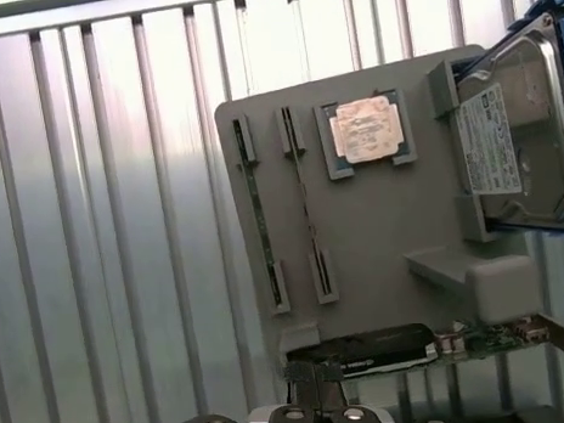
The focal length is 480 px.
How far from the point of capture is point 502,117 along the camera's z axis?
264 millimetres

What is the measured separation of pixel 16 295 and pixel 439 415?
0.346 meters

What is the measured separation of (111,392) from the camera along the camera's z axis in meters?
0.373

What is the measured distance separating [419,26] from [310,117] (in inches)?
4.31

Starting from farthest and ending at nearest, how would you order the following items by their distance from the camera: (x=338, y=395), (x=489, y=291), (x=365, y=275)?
(x=365, y=275), (x=489, y=291), (x=338, y=395)

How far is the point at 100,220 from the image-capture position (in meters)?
0.373

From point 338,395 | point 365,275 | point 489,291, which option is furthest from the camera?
point 365,275

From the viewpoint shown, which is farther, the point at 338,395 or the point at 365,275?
the point at 365,275

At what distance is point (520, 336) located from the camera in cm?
28.8

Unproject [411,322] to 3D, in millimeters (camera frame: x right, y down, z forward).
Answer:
(98, 84, 356)

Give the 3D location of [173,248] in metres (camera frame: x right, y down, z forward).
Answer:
(-0.084, 0.029, 0.372)

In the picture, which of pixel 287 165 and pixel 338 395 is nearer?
pixel 338 395

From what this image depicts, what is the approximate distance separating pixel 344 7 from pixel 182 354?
29.5 centimetres

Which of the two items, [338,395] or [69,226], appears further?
[69,226]

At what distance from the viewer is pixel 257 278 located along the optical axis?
1.197ft

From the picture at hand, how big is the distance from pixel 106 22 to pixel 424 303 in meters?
0.324

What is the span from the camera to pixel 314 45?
0.368 metres

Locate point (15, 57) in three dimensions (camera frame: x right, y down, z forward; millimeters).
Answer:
(-206, -119, 375)

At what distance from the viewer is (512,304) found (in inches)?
8.69

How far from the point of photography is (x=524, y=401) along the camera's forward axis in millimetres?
363

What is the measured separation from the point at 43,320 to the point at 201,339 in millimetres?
126

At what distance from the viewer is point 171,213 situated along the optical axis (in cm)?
37.3

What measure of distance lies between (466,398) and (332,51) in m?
0.288
